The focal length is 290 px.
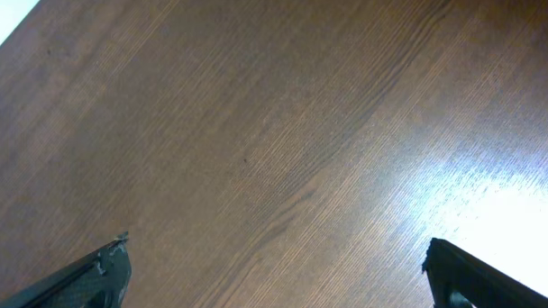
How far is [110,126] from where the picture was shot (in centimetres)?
34.7

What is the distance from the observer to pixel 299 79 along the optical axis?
34.7 cm

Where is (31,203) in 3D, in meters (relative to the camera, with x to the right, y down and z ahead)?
(-0.289, 0.060, 0.341)

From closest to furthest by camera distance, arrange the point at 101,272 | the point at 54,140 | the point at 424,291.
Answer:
the point at 101,272
the point at 424,291
the point at 54,140

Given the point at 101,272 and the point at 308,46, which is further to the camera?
the point at 308,46

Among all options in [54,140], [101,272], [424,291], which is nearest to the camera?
[101,272]

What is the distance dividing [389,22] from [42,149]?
0.447 metres

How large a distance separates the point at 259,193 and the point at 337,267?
119 millimetres

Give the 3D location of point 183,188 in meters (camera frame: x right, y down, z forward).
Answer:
(-0.105, 0.040, 0.338)

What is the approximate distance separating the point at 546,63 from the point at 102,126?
53.1 cm

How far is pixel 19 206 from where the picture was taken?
0.342m

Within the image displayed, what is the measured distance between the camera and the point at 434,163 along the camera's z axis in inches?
13.16

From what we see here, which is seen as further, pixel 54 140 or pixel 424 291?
pixel 54 140

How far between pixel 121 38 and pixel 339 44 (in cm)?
26.9

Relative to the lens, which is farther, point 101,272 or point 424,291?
point 424,291

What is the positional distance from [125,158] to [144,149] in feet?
0.082

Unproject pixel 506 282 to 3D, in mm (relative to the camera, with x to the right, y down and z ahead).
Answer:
(52, 29, 66)

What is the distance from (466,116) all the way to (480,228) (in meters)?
0.127

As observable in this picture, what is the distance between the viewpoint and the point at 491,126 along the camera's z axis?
13.25 inches

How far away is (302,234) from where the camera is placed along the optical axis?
331 mm

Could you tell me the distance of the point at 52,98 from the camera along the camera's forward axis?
352 mm

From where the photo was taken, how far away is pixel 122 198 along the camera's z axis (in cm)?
33.9

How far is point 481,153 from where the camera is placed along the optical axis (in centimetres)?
33.4
